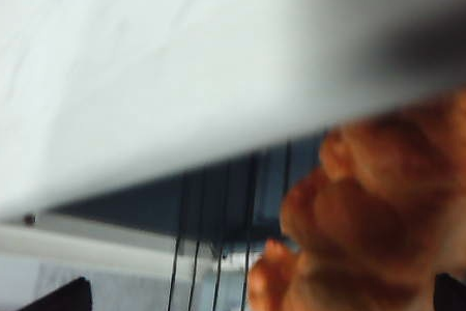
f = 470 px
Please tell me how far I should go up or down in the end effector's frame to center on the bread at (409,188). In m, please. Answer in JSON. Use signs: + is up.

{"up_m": 0.025}

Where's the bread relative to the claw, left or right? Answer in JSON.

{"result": "right"}

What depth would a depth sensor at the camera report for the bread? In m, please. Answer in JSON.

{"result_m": 0.123}

